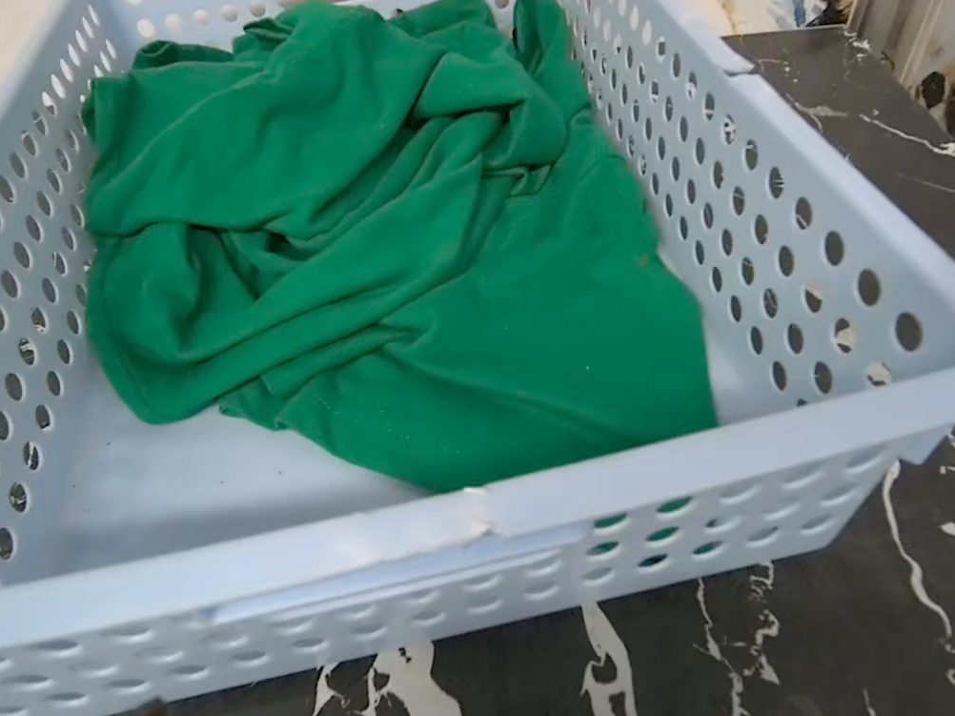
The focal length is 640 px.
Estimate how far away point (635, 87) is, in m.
0.276
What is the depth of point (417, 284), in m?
0.250
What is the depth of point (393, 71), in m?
0.295
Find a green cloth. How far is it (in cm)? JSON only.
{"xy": [378, 264], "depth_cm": 25.0}
